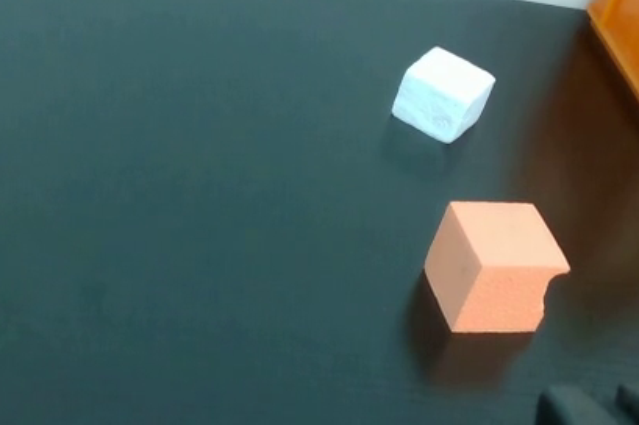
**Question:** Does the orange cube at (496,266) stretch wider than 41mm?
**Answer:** yep

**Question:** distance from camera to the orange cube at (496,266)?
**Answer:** Looks like 13.7in.

